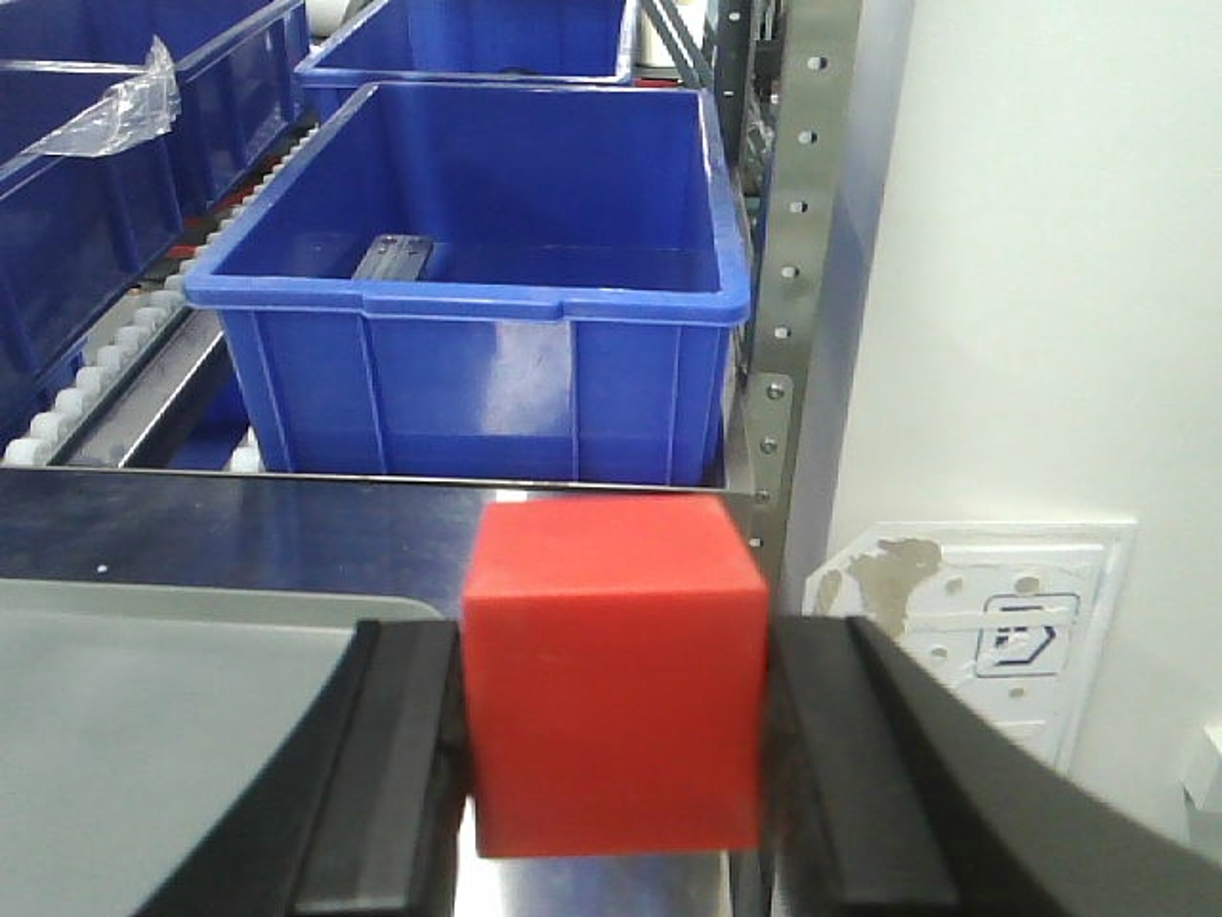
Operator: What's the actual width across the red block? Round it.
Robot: 3 centimetres
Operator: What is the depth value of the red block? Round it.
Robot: 11 centimetres
